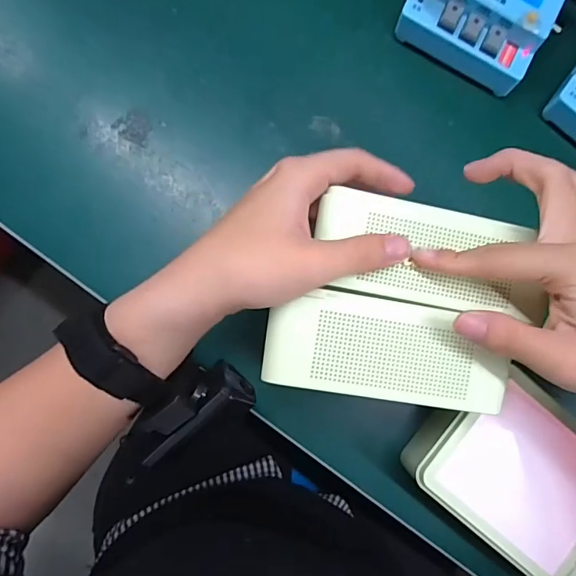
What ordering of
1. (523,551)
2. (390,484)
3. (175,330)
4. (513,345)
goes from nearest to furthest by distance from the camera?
(513,345) → (175,330) → (523,551) → (390,484)

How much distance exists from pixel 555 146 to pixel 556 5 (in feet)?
0.33

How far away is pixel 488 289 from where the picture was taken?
245mm

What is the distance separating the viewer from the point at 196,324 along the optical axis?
0.781ft

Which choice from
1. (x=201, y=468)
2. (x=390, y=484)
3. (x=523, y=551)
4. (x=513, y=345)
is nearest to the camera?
(x=513, y=345)

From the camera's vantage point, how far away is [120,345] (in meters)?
0.23

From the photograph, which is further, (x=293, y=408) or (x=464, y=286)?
(x=293, y=408)

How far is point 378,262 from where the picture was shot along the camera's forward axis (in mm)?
234

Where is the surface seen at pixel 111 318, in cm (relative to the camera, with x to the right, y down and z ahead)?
(-8.8, 1.8, 23.7)

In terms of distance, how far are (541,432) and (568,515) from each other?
5.8 cm

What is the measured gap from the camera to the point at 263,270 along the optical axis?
0.744 ft

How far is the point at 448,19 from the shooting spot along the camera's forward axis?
34.4cm

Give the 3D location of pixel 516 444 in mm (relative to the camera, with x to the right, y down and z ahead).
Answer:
(154, 107, 282)

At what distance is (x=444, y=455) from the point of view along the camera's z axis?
0.910 ft

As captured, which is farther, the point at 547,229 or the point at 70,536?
the point at 70,536

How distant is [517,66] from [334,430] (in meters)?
0.31

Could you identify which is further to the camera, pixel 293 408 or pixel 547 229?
pixel 293 408

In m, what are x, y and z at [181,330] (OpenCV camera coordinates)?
(-0.054, 0.024, 0.238)

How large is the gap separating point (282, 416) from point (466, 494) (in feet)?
0.47

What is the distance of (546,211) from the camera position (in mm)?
222

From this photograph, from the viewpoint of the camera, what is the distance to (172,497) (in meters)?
0.45

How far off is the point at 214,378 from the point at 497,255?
0.541 ft

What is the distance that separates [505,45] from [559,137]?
3.45 inches
